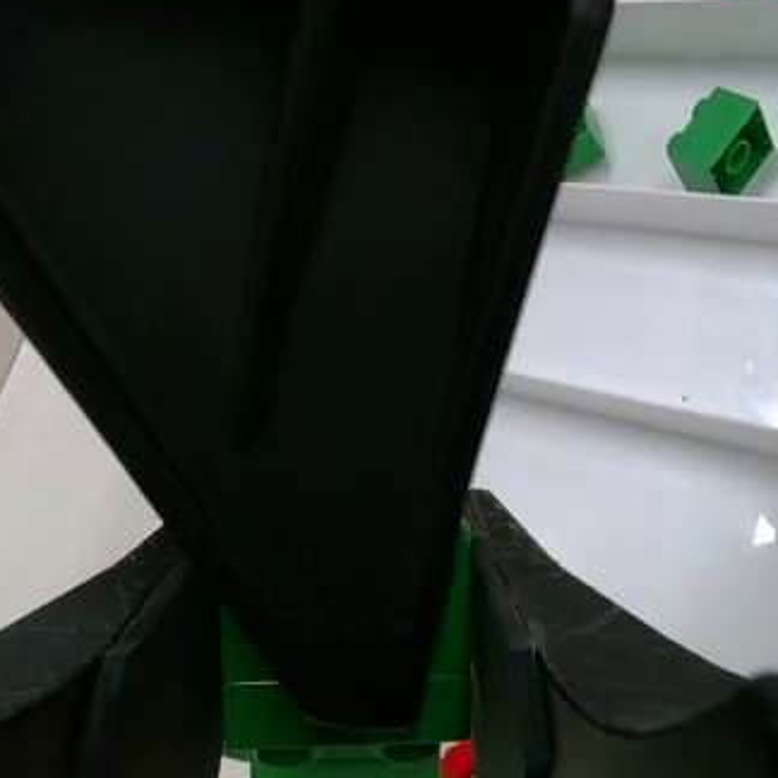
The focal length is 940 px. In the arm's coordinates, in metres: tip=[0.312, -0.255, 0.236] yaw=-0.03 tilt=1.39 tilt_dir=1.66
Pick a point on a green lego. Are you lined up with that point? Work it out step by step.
Green lego: at (719, 152)
Where the gripper would land if it went straight down: (721, 697)
Error right in the picture: about 0.040 m
Error up in the picture: about 0.188 m
Picture right, in the arm's axes = (cos(yaw), sin(yaw)) = (cos(-0.03), sin(-0.03)) = (1.000, -0.030)
Picture up, in the arm's axes = (-sin(yaw), cos(yaw)) = (0.030, 1.000)
Move = error right * picture right + error up * picture up = 0.040 * (1.000, -0.030) + 0.188 * (0.030, 1.000) = (0.046, 0.187) m
Target = tip + move = (0.312, -0.255) + (0.046, 0.187) = (0.358, -0.068) m
Distance to move = sqrt(0.046^2 + 0.187^2) = 0.193 m
Lined up (within 0.02 m)? 0.193 >= 0.02, so no
